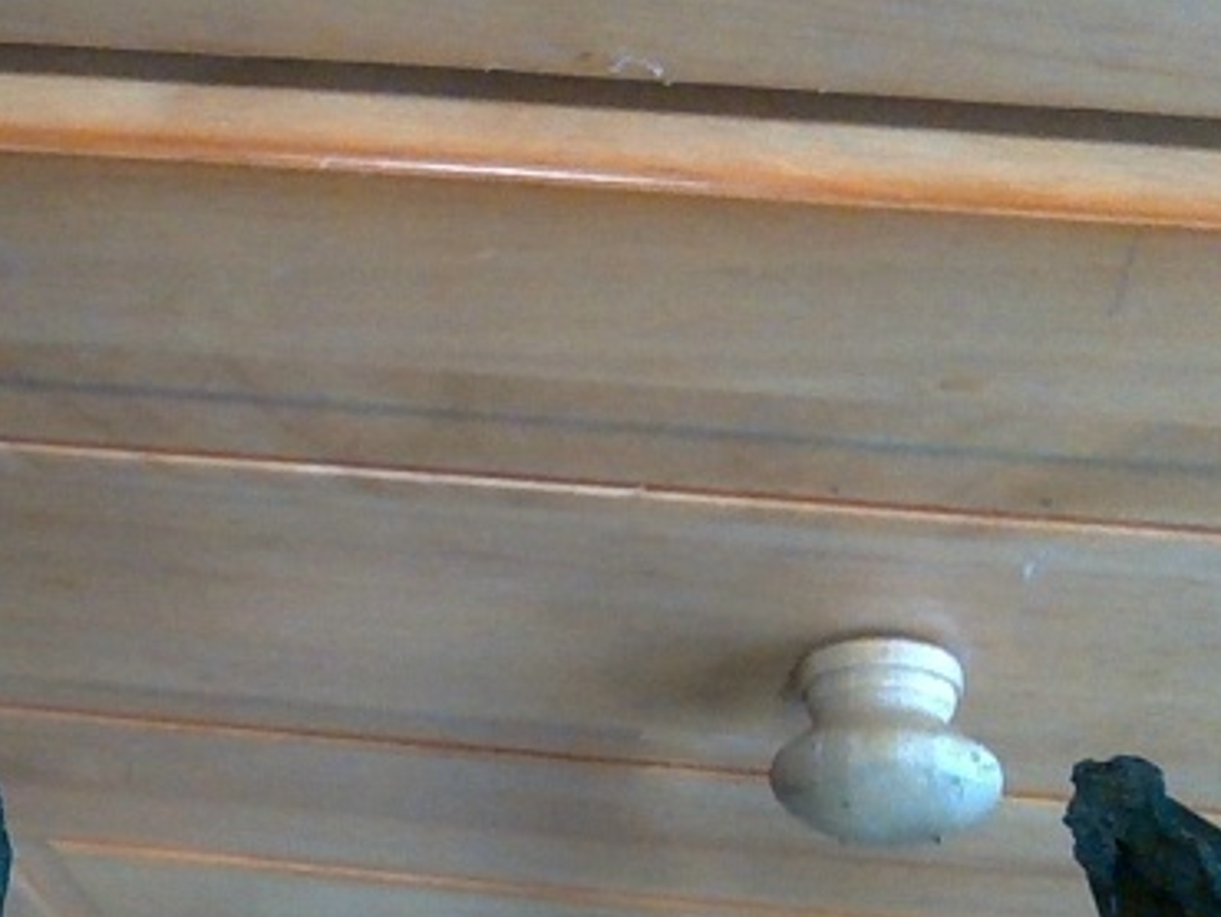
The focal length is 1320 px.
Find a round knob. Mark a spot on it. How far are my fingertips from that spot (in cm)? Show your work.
Where the fingertips would meet: at (520, 809), depth ≈ 10.0 cm
Round knob: at (882, 770), depth ≈ 13.3 cm
Ahead = object depth - fingertip depth = 13.3 - 10.0 = 3.3 cm
Right of the fingertips ≈ 3.9 cm
Down from the fingertips ≈ 0.4 cm
Straight-line distance = √(ahead² + right² + down²) = √(3.3² + 3.9² + 0.4²) = 5.1 cm
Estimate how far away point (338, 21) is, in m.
0.09
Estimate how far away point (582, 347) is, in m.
0.11
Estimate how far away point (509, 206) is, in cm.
10.0
